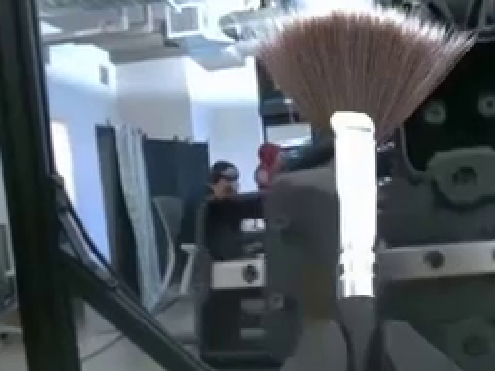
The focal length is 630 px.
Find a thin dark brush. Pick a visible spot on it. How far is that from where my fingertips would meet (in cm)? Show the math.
Where the fingertips would meet: pixel (354, 351), depth ≈ 10.9 cm
Thin dark brush: pixel (365, 59), depth ≈ 12.2 cm
Ahead = object depth - fingertip depth = 12.2 - 10.9 = 1.3 cm
Right of the fingertips ≈ 0.4 cm
Down from the fingertips ≈ -5.4 cm
Distance = √(ahead² + right² + down²) = √(1.3² + 0.4² + (-5.4)²) = 5.6 cm
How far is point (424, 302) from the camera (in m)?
0.192
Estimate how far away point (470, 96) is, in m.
0.209
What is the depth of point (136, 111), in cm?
515.2
